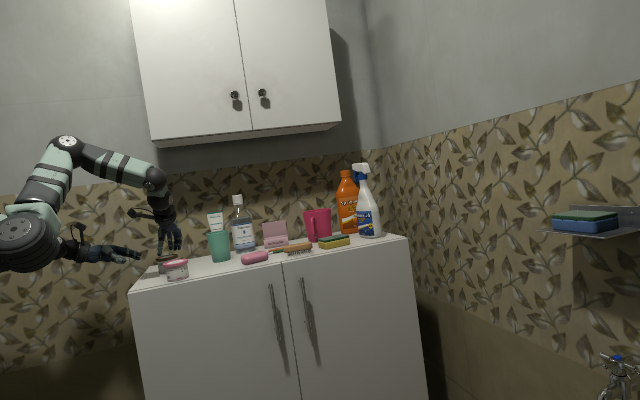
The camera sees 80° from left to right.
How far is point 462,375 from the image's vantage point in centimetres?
135.0

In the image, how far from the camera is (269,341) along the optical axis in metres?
1.140

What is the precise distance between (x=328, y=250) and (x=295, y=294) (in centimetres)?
17.6

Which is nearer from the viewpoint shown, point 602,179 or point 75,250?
point 602,179

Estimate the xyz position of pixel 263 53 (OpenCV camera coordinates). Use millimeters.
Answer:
(-196, -508, 1321)

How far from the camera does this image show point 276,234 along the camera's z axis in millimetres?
1494

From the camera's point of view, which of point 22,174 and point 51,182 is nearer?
point 51,182

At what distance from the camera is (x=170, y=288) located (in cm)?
106.2

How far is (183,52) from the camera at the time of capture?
1249 mm

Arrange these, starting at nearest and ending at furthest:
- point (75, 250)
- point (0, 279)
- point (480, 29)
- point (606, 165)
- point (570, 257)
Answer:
point (606, 165) < point (570, 257) < point (480, 29) < point (75, 250) < point (0, 279)

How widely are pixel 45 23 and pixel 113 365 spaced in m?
1.231

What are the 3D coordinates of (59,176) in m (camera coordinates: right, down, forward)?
(-0.626, -0.056, 0.914)

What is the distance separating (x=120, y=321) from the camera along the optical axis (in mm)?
1394

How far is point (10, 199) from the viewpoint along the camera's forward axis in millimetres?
1295

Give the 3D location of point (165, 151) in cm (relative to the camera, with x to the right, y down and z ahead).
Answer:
(-57.9, -18.2, 142.7)

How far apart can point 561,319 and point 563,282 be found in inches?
3.77

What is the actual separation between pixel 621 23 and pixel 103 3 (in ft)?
5.023

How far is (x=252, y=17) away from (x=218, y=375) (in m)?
1.155

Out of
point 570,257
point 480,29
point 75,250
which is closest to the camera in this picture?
point 570,257

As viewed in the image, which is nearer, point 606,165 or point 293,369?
point 606,165

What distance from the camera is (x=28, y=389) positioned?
4.324 ft

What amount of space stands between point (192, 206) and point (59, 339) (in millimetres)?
645

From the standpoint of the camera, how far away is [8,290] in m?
1.297
